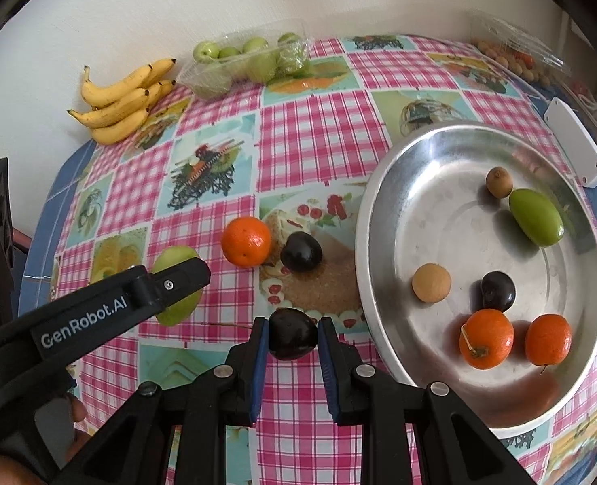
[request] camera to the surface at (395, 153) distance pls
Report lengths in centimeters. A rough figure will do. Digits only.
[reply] 16
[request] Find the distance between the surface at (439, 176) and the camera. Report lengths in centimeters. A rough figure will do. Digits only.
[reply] 18
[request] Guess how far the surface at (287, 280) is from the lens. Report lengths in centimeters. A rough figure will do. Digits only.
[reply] 18
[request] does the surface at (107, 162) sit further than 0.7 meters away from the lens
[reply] no
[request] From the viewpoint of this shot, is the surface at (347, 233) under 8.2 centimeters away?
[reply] no
